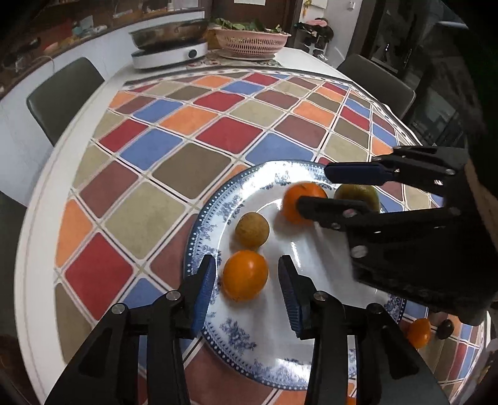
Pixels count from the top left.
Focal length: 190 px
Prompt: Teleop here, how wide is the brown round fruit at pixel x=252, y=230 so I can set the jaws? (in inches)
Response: 1.0 in

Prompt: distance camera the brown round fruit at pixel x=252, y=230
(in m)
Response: 0.143 m

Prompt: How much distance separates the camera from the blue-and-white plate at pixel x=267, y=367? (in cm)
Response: 10.2 cm

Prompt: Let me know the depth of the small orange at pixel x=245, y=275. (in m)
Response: 0.121 m

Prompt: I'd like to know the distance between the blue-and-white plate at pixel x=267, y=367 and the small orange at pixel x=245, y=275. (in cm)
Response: 7.2 cm

